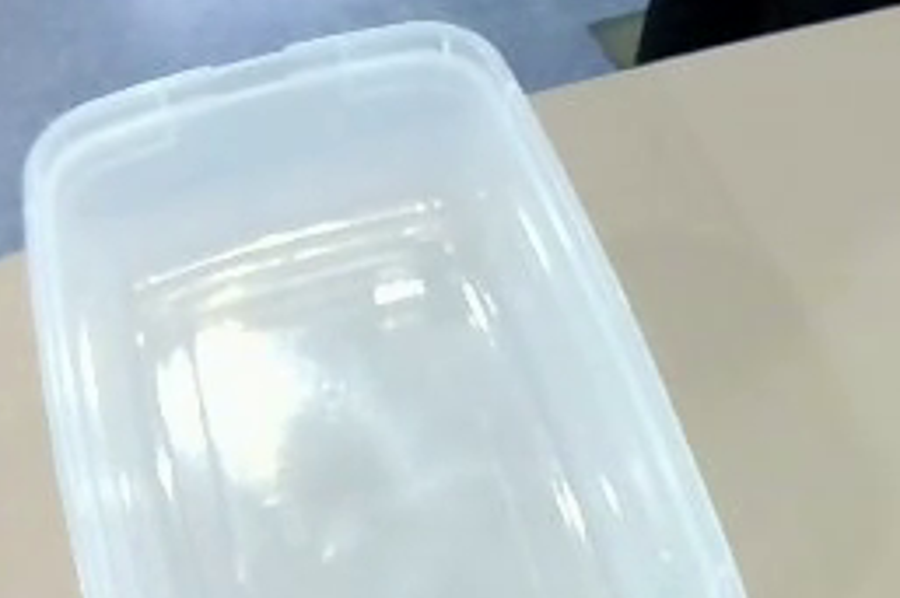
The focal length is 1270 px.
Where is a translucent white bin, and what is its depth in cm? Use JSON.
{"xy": [414, 592], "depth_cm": 52.8}
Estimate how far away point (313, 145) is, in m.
0.554
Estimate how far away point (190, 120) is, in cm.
51.7
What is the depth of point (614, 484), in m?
0.508
